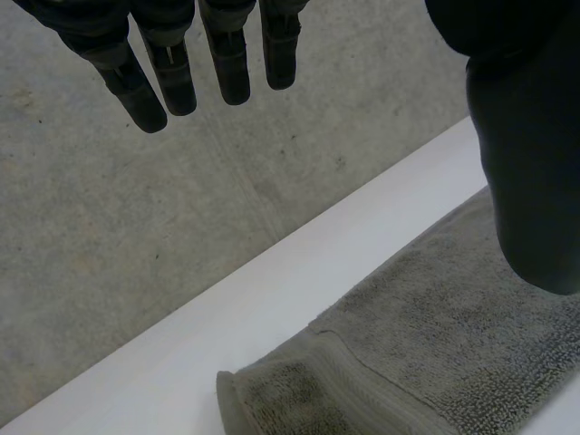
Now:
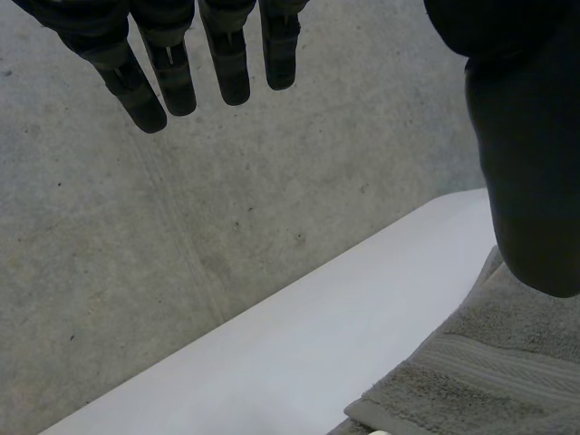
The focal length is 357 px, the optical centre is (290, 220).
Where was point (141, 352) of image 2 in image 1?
[213, 268]
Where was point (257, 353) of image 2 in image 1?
[316, 256]
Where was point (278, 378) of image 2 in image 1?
[340, 269]
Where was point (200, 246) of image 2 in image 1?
[252, 174]
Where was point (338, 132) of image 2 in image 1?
[370, 56]
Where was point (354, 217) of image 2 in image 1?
[390, 139]
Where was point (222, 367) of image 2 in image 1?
[287, 270]
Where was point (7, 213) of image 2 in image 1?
[90, 153]
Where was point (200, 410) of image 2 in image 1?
[277, 299]
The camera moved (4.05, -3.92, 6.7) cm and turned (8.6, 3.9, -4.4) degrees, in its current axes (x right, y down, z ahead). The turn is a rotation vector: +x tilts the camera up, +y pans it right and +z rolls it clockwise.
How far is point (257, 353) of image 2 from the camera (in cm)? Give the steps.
Same point in image 1: (316, 256)
Lens distortion: small
With the camera's turn undone = (316, 256) rotated by (-8.6, -3.9, 4.4) degrees = (287, 312)
Disparity in y = 312 - 353 = -41 px
Pixels from centre = 312 - 220 = 92 px
Depth = (focal length · move down - pixels from centre · move ahead) / disparity = (357 · (-3.92) - 92 · 6.7) / (-41) = (-1399.44 - 616.4) / (-41) = -2015.84 / (-41) = 49.2 cm
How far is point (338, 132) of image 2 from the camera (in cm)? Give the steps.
Same point in image 1: (370, 56)
Lens distortion: small
With the camera's turn undone = (370, 56) rotated by (-8.6, -3.9, 4.4) degrees = (351, 124)
Disparity in x = 351 - 338 = 13 px
Pixels from centre = 351 - 290 = 61 px
Depth = (focal length · move right - pixels from centre · move ahead) / disparity = (357 · 4.05 - 61 · 6.7) / 13 = (1445.85 - 408.7) / 13 = 1037.15 / 13 = 79.8 cm
